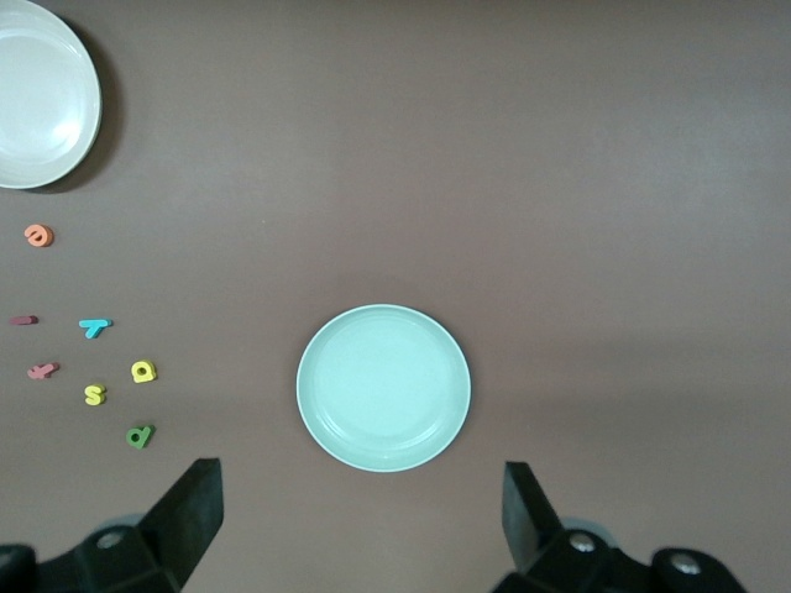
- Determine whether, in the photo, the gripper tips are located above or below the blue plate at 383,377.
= below
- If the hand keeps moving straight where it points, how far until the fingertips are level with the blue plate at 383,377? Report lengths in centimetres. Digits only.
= 39.2
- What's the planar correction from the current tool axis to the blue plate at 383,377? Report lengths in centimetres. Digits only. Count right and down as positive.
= [-0.3, 7.9]
